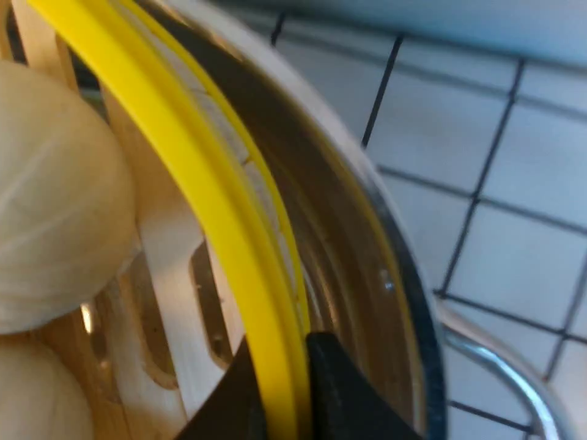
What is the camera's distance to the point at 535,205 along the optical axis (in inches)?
8.74

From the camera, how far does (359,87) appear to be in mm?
234

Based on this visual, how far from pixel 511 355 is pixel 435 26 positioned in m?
0.131

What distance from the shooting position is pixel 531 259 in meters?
0.222

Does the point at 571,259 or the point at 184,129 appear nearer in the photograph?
the point at 184,129

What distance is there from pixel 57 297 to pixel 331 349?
0.064 meters

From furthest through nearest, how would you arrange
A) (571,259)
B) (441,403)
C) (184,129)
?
(571,259)
(441,403)
(184,129)

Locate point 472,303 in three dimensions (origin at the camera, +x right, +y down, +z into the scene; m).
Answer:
(0.071, 0.033, 0.225)

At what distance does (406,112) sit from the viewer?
0.229 meters

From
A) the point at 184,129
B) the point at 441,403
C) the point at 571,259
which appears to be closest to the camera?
the point at 184,129

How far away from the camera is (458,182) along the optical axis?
0.740ft

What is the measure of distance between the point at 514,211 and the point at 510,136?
0.030 metres

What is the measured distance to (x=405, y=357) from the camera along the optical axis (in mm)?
160

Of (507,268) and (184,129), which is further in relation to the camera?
(507,268)

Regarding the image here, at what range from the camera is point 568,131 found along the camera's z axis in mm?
220

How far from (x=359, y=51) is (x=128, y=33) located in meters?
0.171

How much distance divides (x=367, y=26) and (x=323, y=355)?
0.546ft

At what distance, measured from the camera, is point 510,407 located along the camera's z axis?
0.732ft

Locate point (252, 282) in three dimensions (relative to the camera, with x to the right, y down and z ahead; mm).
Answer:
(-6, 9, 81)

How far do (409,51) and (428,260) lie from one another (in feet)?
0.279

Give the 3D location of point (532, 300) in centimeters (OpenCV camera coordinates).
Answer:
(9.3, 3.2, 22.2)

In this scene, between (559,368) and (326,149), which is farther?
(559,368)

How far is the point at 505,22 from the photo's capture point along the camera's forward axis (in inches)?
7.81
